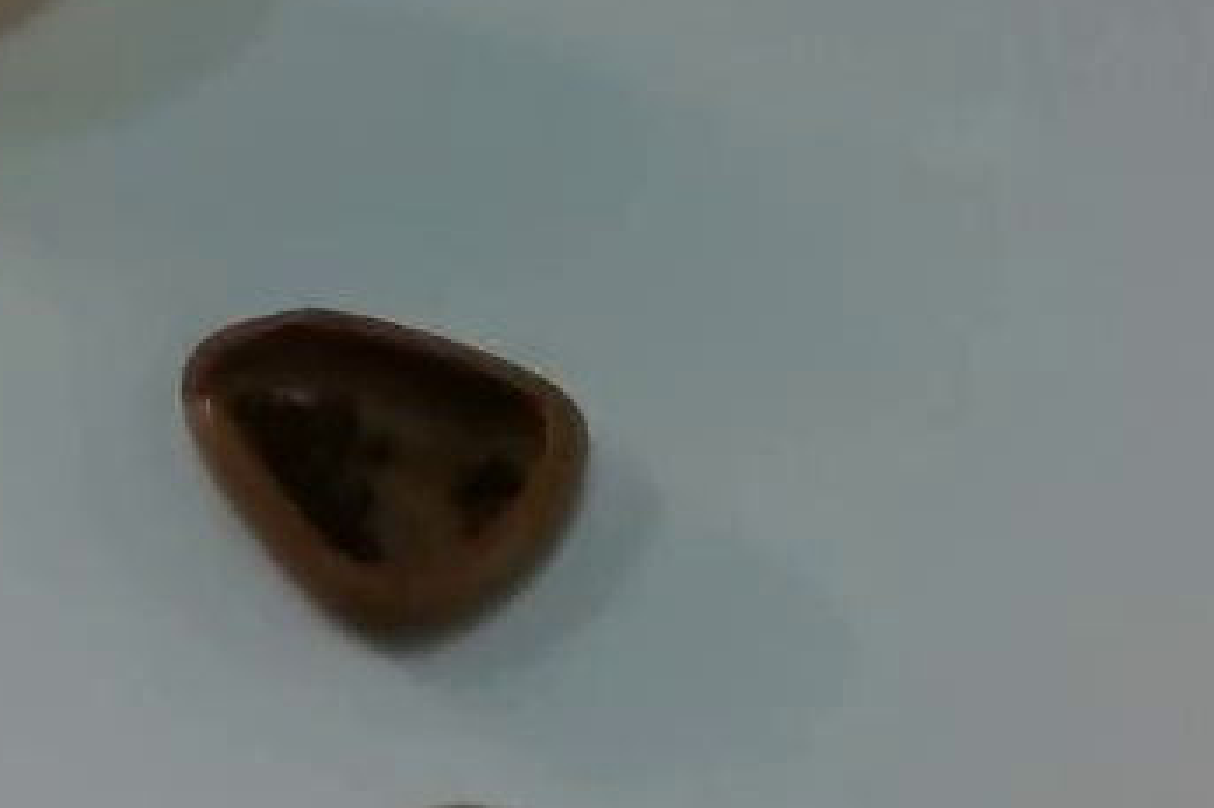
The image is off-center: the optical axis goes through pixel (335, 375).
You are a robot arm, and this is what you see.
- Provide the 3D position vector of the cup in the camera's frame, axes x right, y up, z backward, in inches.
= 0.4, -0.8, -18.8
